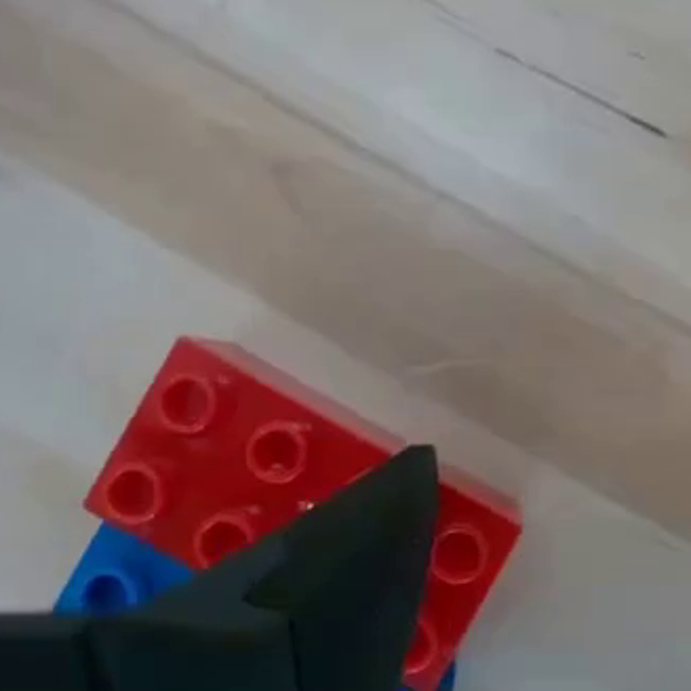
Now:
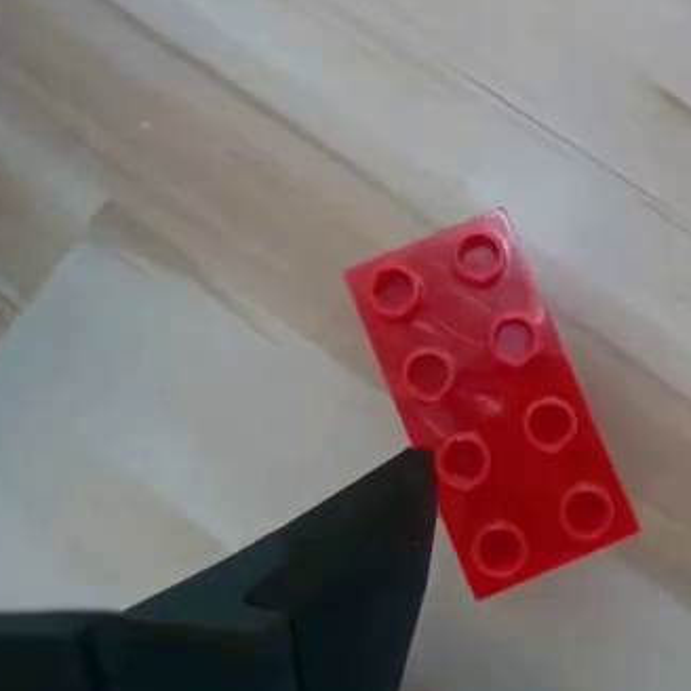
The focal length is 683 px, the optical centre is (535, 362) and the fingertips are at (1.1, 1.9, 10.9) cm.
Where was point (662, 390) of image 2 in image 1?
[494, 231]
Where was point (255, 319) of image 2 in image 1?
[14, 180]
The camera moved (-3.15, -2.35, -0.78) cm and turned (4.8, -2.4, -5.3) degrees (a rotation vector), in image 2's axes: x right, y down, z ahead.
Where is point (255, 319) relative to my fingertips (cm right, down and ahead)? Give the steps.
Match in image 1: (14, 180)
Lens distortion: small
Without the rotation = (14, 180) rotated by (-4.8, 2.4, 5.3) degrees = (83, 201)
Parallax in x = 83 − 255 = -172 px
Pixels from centre = 83 − 535 = -452 px
Depth = (focal length × move right − pixels from centre × move ahead) ÷ parallax = (683 × (-3.15) − (-452) × (-0.78)) ÷ (-172) = (-2151.45 − 352.56) ÷ (-172) = -2504.01 ÷ (-172) = 14.6 cm
Right of the camera = (x − centre x) × depth ÷ focal length = (255 − 535) × 14.6 ÷ 683 = -6.0 cm
Down from the camera = (y − centre y) × depth ÷ focal length = (319 − 362) × 14.6 ÷ 683 = -0.9 cm
From the fingertips = (right, down, depth) − fingertips = (-6.0, -0.9, 14.6) − (1.1, 1.9, 10.9) = (-7.1, -2.8, 3.7) cm
If I closed now, would that point be between the fingertips? no
